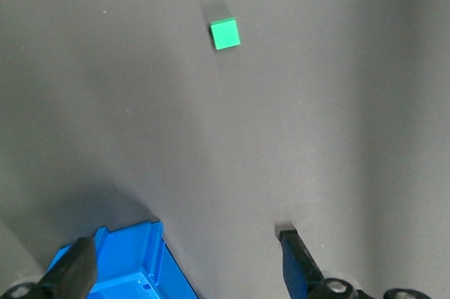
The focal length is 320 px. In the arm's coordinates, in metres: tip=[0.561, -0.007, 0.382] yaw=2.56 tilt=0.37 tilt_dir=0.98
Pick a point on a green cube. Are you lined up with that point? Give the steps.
Green cube: at (225, 35)
Spot straight below the gripper: (204, 68)
Error right in the image ~ 0.033 m
Error up in the image ~ 0.054 m
Image right, in the arm's axes = (cos(yaw), sin(yaw)) = (cos(2.56), sin(2.56)) = (-0.836, 0.549)
Image up, in the arm's axes = (-sin(yaw), cos(yaw)) = (-0.549, -0.836)
Move = error right * image right + error up * image up = 0.033 * (-0.836, 0.549) + 0.054 * (-0.549, -0.836) = (-0.057, -0.027) m
Target = tip + move = (0.561, -0.007) + (-0.057, -0.027) = (0.504, -0.034) m
Length of the move = sqrt((-0.057)**2 + (-0.027)**2) = 0.063 m
Lined up (within 0.02 m)? 0.063 >= 0.02, so no
